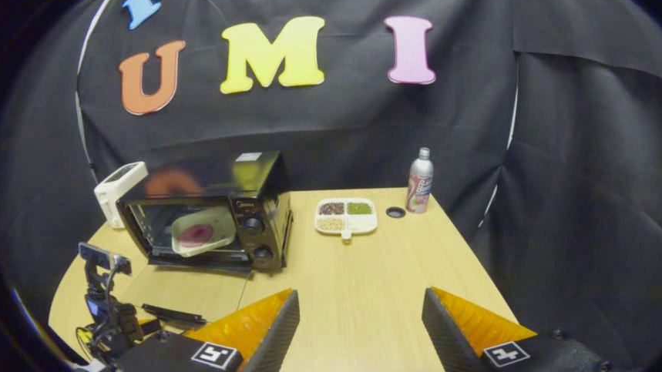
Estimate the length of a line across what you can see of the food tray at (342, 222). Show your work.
True span ~ 15.7 cm
Opposite edges: (314, 219), (376, 219)
Span in pixels = 376 - 314 = 62 px
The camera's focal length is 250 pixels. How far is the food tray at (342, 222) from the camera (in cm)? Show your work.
Depth = focal length * true span / span in pixels = 250 * 15.7 / 62 = 63.3 cm
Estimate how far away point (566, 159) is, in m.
0.54
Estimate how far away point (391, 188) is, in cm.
82.2
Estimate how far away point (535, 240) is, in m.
0.68
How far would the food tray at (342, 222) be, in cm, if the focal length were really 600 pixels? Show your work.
Depth = focal length * true span / span in pixels = 600 * 15.7 / 62 = 151.9 cm
